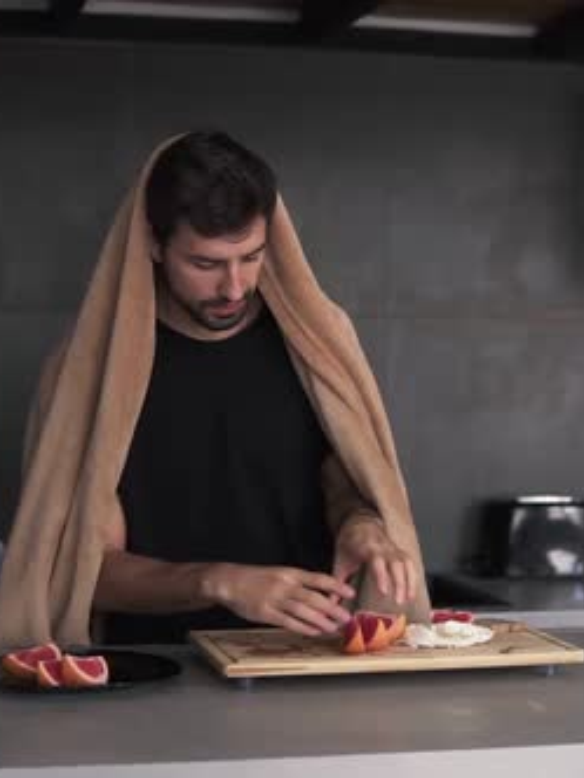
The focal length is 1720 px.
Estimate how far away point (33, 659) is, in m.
2.061
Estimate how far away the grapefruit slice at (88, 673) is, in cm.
204.2
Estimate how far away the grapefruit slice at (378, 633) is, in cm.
218.8
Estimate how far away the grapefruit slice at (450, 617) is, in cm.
243.6
